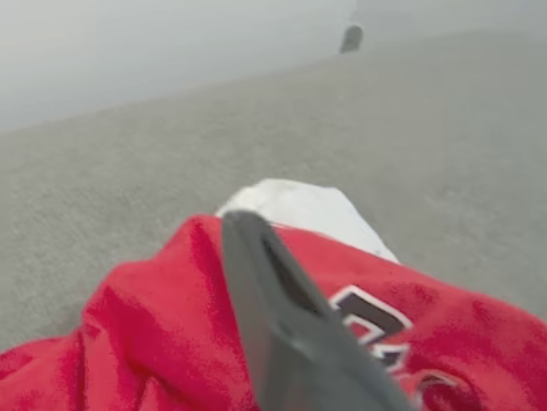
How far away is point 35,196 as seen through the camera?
32.2 centimetres

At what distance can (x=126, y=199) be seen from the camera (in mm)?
331

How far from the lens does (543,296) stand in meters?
0.335

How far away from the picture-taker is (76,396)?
0.220m

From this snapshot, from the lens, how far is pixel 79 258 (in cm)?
29.5

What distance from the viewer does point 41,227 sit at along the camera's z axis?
306 mm

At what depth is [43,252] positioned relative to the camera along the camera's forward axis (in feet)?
0.972

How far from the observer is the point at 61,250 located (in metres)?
0.298
